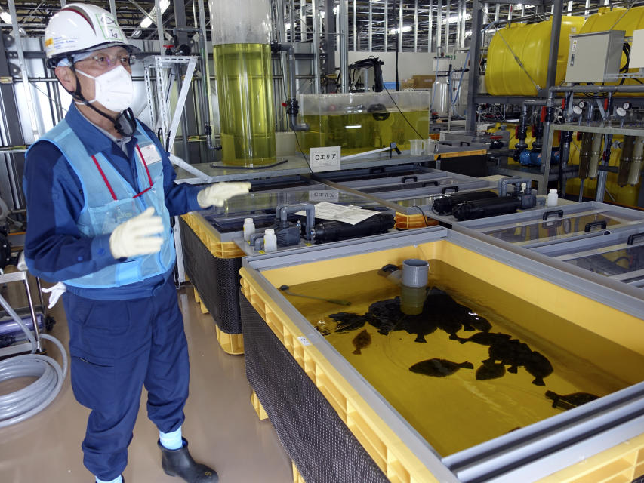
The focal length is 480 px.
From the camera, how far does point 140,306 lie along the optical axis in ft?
5.00

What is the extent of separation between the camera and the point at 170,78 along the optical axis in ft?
11.0

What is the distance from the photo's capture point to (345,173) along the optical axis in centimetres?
366

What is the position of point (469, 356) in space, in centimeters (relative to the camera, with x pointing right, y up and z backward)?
(49, -38, -157)

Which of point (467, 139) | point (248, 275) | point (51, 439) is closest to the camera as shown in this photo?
point (248, 275)

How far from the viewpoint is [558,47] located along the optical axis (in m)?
5.07

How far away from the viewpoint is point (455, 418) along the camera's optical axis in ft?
4.36

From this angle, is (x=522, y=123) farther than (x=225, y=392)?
Yes

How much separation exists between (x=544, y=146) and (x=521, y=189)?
245 cm

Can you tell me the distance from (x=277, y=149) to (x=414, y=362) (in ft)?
9.31

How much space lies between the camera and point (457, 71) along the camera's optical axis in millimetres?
7641

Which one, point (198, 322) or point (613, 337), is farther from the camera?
point (198, 322)

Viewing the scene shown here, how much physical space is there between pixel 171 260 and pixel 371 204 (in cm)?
118

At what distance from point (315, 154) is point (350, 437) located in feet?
7.66

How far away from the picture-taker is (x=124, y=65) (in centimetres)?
149

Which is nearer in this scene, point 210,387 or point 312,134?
point 210,387

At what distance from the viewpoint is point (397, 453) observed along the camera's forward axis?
0.85m

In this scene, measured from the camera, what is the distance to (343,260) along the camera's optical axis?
6.26 feet

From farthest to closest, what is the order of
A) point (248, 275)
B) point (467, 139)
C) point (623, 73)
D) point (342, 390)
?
point (467, 139), point (623, 73), point (248, 275), point (342, 390)

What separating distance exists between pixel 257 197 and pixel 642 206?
4.24 m

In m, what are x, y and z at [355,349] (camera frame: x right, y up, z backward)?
(0.11, -0.36, -1.60)

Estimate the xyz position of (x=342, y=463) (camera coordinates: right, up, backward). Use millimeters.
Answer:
(48, -521, -1126)

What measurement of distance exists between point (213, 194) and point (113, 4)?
4.63 m
